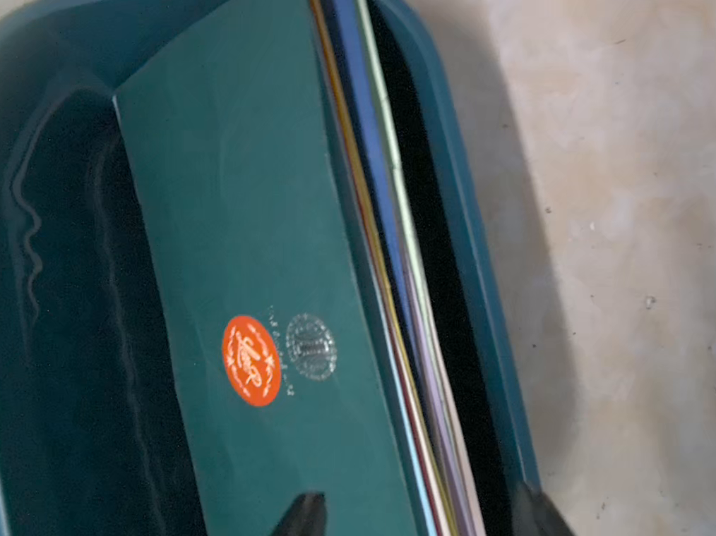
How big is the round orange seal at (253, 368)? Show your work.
Real span ~ 2.9 cm
Endpoints: (243, 316), (261, 406)
Span in pixels = sqrt((261 - 243)**2 + (406 - 316)**2) = 92 px
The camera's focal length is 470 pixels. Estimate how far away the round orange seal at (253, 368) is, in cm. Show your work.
Depth = focal length * real span / span in pixels = 470 * 2.9 / 92 = 14.8 cm
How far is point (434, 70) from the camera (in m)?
0.166
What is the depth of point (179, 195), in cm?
17.2
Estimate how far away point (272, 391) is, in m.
0.158
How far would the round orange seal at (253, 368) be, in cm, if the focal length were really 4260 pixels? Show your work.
Depth = focal length * real span / span in pixels = 4260 * 2.9 / 92 = 134.3 cm
